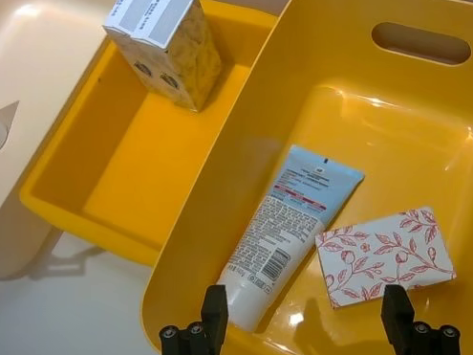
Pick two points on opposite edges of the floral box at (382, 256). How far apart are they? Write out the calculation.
Actual span ≈ 9.7 cm
Endpoints: (323, 271), (442, 241)
Span in pixels = √((442 - 323)² + (271 - 241)²) = 123 px
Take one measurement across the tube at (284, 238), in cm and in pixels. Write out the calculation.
Actual span ≈ 6.0 cm
Endpoints: (253, 216), (306, 254)
Span in pixels = √((306 - 253)² + (254 - 216)²) = 65 px
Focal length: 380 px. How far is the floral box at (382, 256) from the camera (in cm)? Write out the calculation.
Distance from the camera = focal length · actual span / span in pixels = 380 · 9.7 / 123 = 30.0 cm
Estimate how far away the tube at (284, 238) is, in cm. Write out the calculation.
Distance from the camera = focal length · actual span / span in pixels = 380 · 6.0 / 65 = 35.1 cm
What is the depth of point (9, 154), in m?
0.434
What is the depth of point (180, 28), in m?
0.312
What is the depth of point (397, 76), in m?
0.347
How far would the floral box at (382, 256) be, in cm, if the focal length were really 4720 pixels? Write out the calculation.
Distance from the camera = focal length · actual span / span in pixels = 4720 · 9.7 / 123 = 372.2 cm
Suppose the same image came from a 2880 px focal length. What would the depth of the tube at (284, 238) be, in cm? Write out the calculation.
Distance from the camera = focal length · actual span / span in pixels = 2880 · 6.0 / 65 = 265.8 cm
